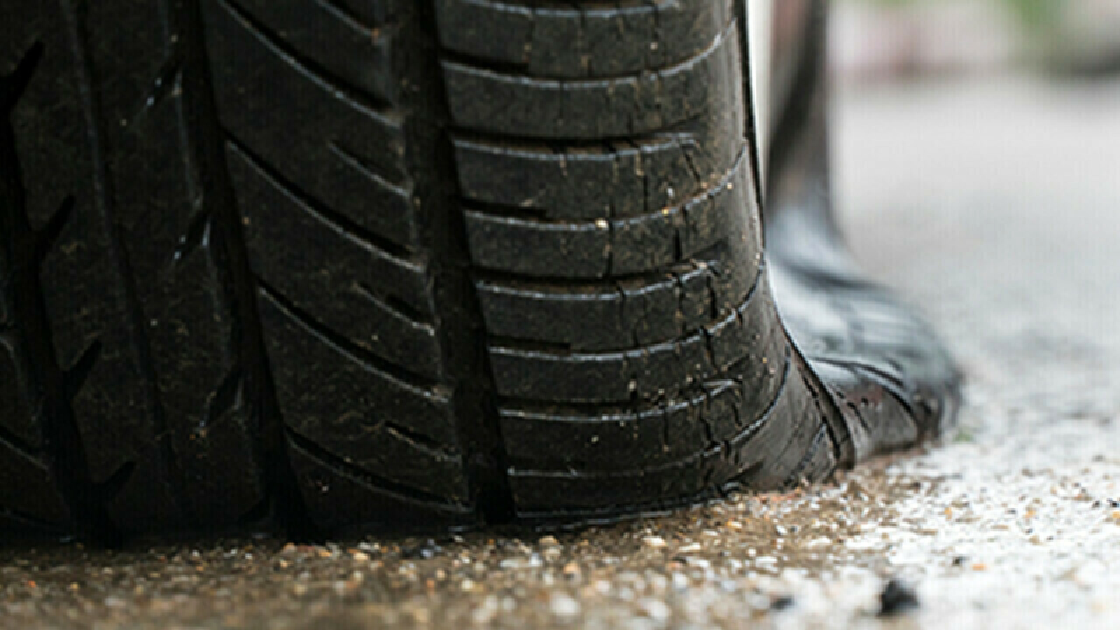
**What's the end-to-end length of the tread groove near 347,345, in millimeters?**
39mm

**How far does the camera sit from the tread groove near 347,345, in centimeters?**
28cm

